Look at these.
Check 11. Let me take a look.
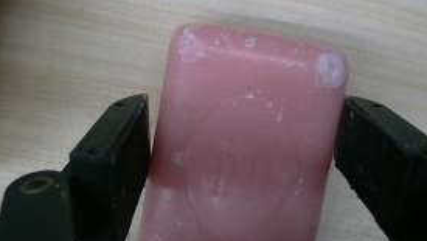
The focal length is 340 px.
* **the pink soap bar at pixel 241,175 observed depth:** 3.3 in.
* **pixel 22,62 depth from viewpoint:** 5.0 in.
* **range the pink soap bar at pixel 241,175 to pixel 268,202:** 0.4 in.
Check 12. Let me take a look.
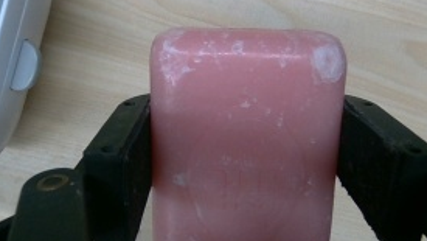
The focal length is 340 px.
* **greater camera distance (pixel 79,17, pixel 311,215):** Pixel 79,17.
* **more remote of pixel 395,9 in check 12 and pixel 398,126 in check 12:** Pixel 395,9 in check 12.
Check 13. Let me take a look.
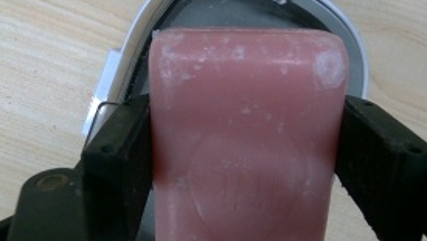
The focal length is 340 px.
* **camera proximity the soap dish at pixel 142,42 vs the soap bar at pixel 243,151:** The soap bar.
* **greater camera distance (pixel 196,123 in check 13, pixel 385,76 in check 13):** Pixel 385,76 in check 13.
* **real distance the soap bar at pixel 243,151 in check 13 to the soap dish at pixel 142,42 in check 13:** 3.4 in.
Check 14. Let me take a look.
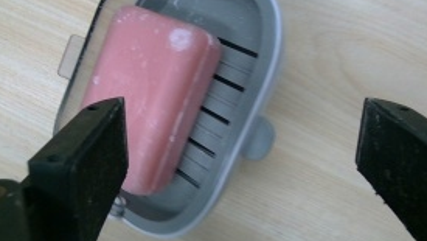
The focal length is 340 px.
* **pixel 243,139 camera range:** 6.2 in.
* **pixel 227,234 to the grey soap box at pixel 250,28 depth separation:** 2.3 in.
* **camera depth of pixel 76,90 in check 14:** 7.8 in.
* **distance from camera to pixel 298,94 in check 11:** 3.2 in.
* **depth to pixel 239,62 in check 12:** 3.1 in.
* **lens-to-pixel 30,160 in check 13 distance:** 7.2 in.
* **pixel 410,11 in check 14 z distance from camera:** 7.2 in.
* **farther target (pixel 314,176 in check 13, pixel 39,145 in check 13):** Pixel 39,145 in check 13.
